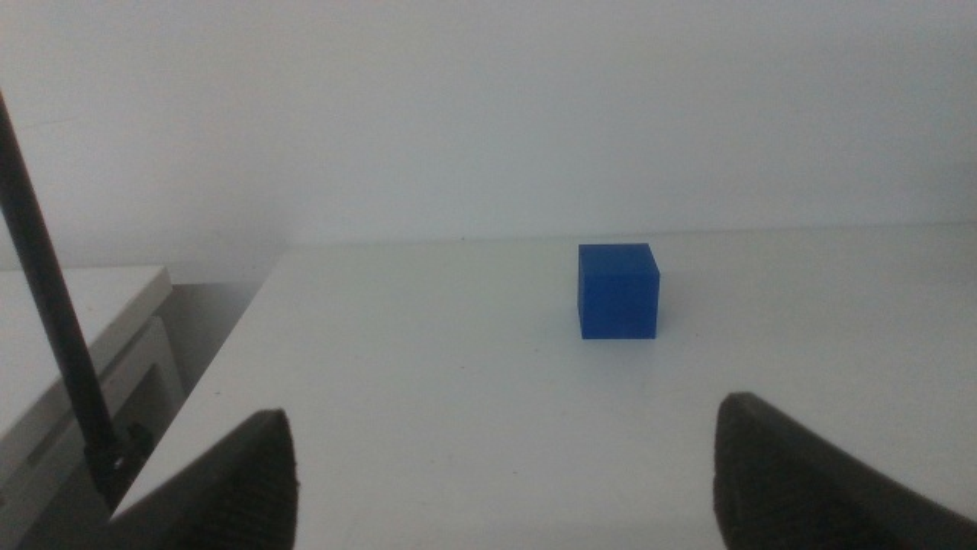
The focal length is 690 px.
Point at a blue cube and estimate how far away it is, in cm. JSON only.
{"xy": [619, 280], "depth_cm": 46.1}
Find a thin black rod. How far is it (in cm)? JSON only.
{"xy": [22, 208], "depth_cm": 40.5}
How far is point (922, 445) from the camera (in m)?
0.367
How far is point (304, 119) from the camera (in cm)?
60.3
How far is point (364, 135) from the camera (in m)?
0.607
